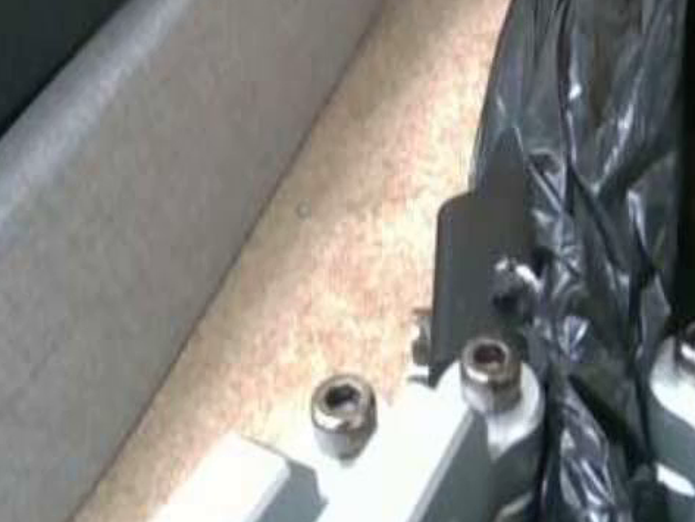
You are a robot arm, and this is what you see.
Of the point at column 203, row 171 and the point at column 343, row 96, the one nearer the lens is the point at column 203, row 171.
Weighing the point at column 400, row 230 against the point at column 300, row 131 for camera distance, the nearer is the point at column 400, row 230.
The point at column 432, row 8 appears at a camera distance of 73.7 centimeters.
Between the point at column 313, row 71 and the point at column 169, row 403, the distance is 25.9 centimeters.
The point at column 169, row 403 has a depth from the camera of 58.9 centimeters.
The depth of the point at column 313, row 71 is 68.3 centimeters.
The distance separating the point at column 203, row 171 and the point at column 400, row 230 is roughly 16.0 centimeters.
